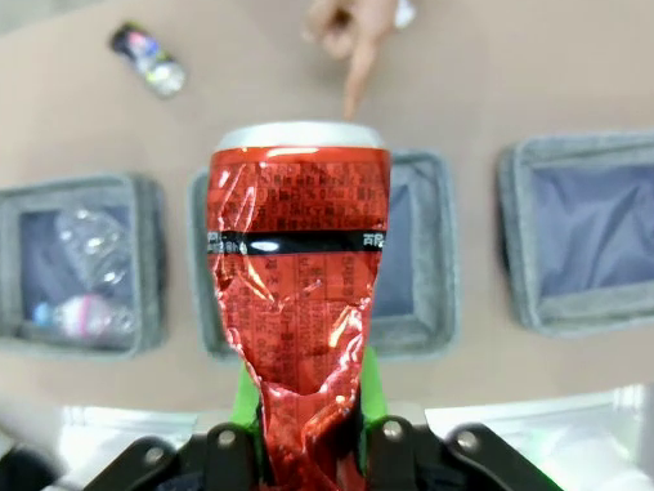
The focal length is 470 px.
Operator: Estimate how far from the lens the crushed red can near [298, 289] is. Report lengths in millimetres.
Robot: Somewhere near 109 millimetres.
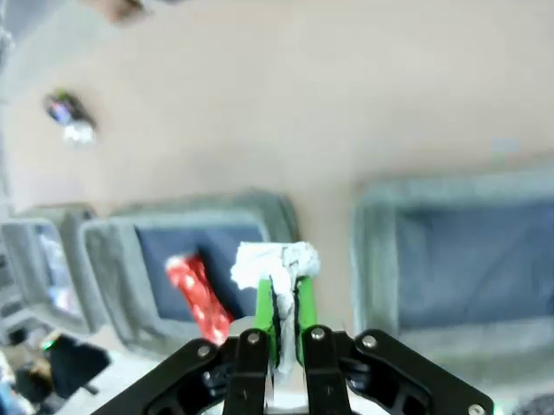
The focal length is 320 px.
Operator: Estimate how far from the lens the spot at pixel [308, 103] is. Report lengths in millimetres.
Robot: Somewhere near 335 millimetres.
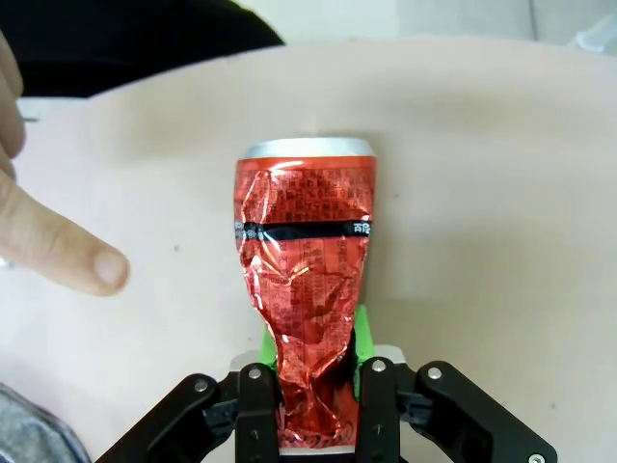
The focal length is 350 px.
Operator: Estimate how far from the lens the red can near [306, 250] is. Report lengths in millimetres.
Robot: Somewhere near 109 millimetres.
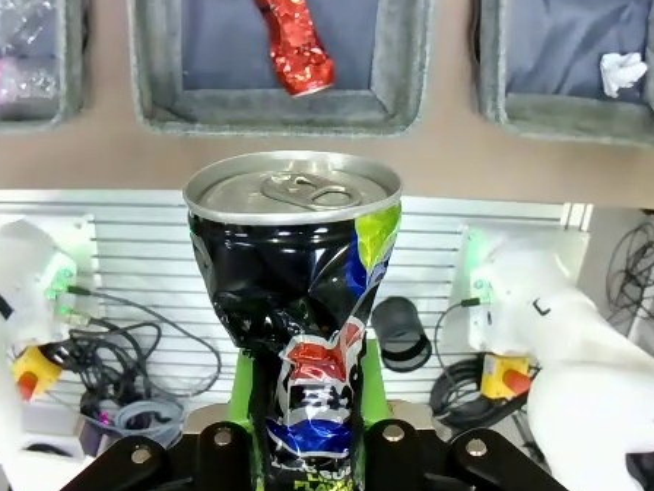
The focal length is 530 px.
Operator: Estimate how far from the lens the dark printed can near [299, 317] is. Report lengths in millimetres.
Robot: Somewhere near 116 millimetres.
